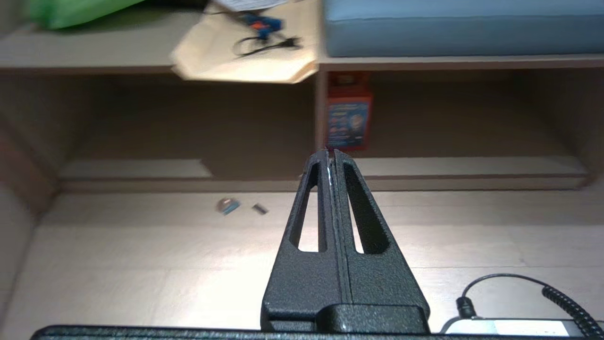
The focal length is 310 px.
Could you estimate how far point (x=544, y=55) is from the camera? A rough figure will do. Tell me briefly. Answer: The depth of point (x=544, y=55) is 66 centimeters.
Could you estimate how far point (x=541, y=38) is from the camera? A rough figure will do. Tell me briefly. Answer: The depth of point (x=541, y=38) is 64 centimeters.
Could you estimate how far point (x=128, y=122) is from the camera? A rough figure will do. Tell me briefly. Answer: The depth of point (x=128, y=122) is 109 centimeters.
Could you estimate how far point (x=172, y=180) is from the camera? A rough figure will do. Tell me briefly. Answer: The depth of point (x=172, y=180) is 93 centimeters.
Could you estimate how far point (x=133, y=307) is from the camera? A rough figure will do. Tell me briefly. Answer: The depth of point (x=133, y=307) is 74 centimeters.
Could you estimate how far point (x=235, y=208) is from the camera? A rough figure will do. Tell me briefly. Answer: The depth of point (x=235, y=208) is 93 centimeters.
